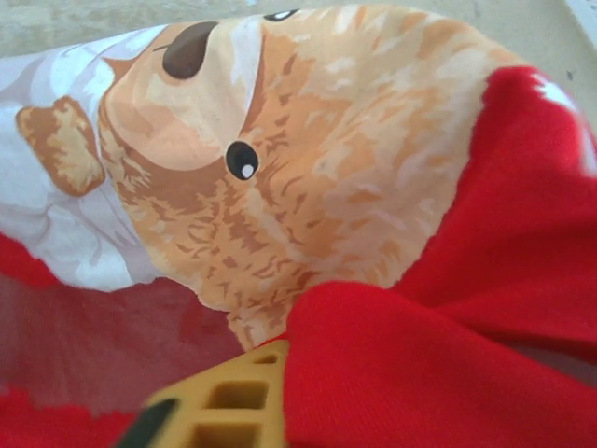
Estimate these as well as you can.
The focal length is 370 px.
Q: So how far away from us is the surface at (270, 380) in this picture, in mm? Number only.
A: 70
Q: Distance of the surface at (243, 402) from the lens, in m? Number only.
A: 0.073
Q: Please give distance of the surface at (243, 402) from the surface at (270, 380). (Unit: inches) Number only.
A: 0.3
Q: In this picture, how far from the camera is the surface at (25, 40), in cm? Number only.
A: 18.4
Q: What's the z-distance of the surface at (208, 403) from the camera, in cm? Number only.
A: 6.4
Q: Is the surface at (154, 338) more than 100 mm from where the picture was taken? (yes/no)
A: Yes.
